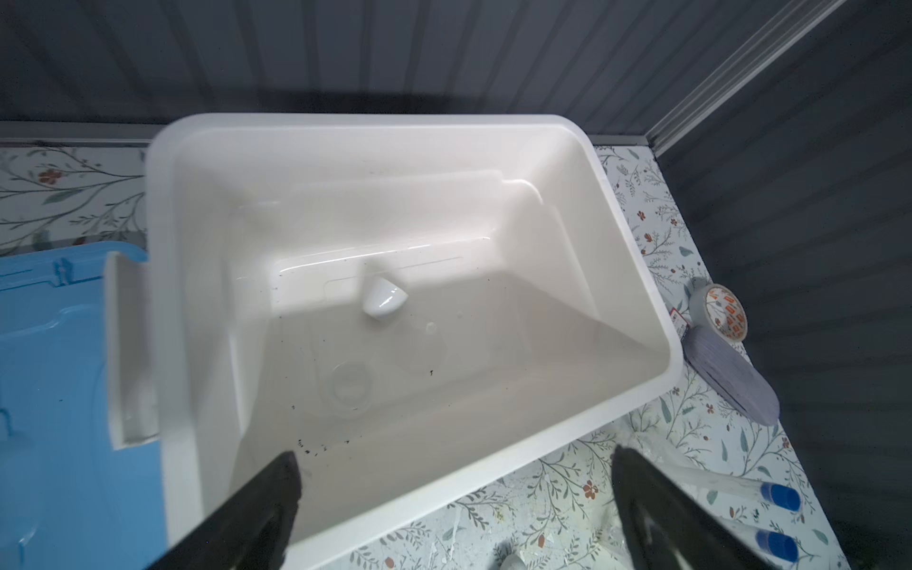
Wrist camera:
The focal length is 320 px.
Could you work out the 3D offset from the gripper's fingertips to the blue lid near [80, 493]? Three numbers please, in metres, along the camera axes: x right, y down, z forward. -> (-0.283, 0.096, 0.147)
